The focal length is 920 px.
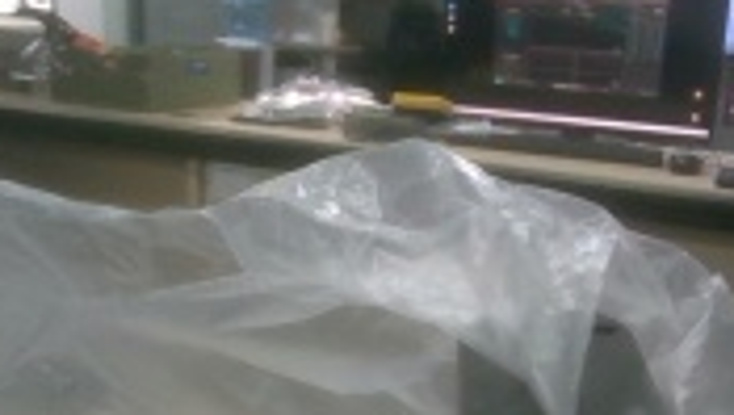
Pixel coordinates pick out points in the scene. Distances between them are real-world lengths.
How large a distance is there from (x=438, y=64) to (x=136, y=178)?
70.0 cm

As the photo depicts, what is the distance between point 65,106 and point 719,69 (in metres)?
1.264

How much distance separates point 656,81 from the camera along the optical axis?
1.887 m

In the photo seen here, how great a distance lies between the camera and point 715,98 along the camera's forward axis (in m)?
1.840

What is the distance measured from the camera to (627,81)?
191.2 centimetres

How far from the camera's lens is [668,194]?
1385mm

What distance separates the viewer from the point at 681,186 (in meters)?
1.469

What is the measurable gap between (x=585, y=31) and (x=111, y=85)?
0.960 m

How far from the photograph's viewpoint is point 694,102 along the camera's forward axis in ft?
6.109

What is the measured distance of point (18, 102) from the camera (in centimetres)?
172.9

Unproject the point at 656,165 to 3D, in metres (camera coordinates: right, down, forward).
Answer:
(0.560, -0.081, 1.734)

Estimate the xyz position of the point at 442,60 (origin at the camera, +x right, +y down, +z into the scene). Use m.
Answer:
(0.175, -0.322, 2.078)

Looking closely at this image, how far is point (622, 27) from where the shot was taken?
1895 mm

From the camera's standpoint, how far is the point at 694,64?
6.065 feet

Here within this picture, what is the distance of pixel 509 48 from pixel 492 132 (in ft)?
0.645

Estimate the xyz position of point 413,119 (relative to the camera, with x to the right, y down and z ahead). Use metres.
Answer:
(0.101, -0.177, 1.911)
